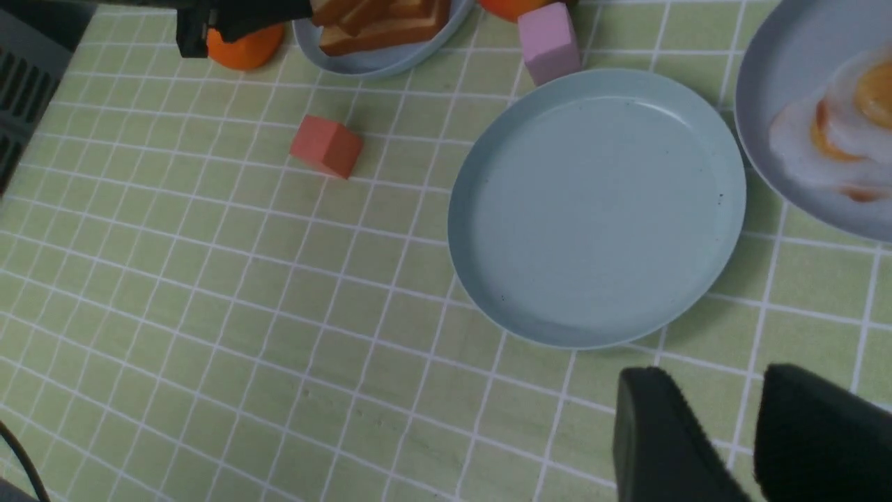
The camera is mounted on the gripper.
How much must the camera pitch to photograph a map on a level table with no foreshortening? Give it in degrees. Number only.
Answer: 33
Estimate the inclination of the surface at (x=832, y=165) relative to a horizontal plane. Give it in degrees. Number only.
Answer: 6
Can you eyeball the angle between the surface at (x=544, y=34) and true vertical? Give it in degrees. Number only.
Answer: 86
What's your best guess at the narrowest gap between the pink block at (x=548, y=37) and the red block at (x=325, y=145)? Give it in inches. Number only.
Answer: 5.9
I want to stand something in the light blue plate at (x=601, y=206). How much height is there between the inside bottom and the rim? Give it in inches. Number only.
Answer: 0.6
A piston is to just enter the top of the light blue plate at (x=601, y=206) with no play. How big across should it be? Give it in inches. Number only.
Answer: 7.0
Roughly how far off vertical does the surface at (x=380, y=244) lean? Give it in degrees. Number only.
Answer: 90
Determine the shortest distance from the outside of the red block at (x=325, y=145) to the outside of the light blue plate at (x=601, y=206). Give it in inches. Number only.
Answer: 4.2
